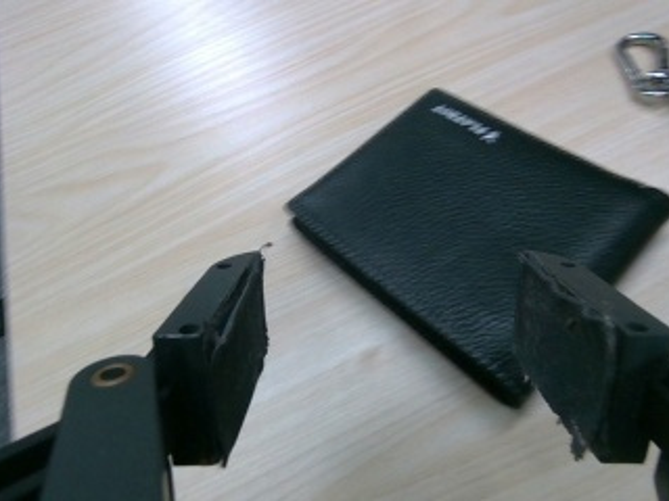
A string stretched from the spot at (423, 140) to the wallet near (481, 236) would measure 5.2 cm.
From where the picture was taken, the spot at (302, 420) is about 15.8 cm away.
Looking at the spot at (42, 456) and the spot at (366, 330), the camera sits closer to the spot at (42, 456).
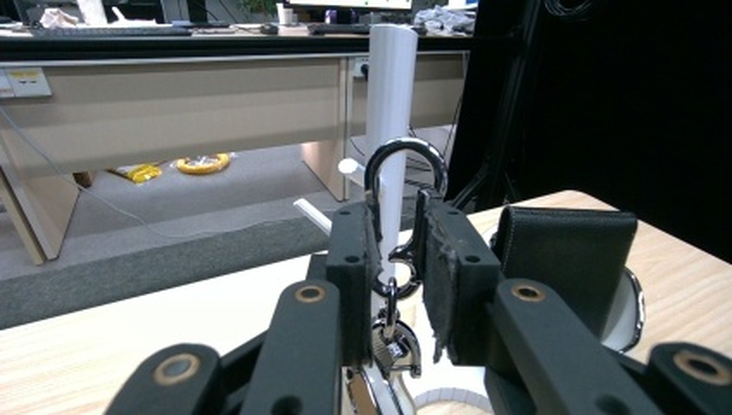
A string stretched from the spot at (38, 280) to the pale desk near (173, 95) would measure 78.1 cm.
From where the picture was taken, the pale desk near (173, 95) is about 135.9 cm away.
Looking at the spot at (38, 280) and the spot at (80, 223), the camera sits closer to the spot at (38, 280).
